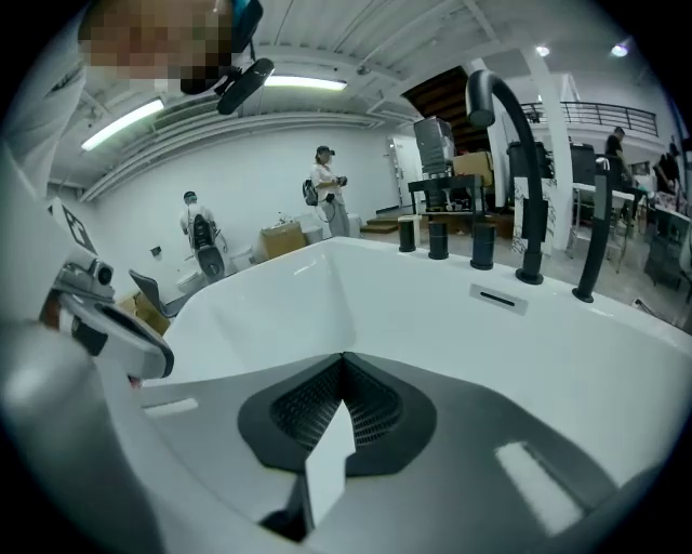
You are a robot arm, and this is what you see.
How far away from the viewer does the surface at <214, 315> sit in metres? A rough figure will do.
Answer: Roughly 0.54 m.
need distance the surface at <243, 203> to the surface at <226, 343>
Measure in metres. A rough figure will do.
Answer: Roughly 2.96 m.
What's the depth to the surface at <217, 292> in metres? A rough figure will do.
Answer: Roughly 0.57 m.
Which one's further back, the surface at <274, 238> or the surface at <251, 295>?
Answer: The surface at <274, 238>.
The surface at <308, 148> to the surface at <251, 295>, how far in metres? A rough figure will do.
Answer: Roughly 3.54 m.
Where along the depth axis is the surface at <308, 148>, counting from the camera in metres? A rough figure will do.
Answer: Roughly 2.79 m.
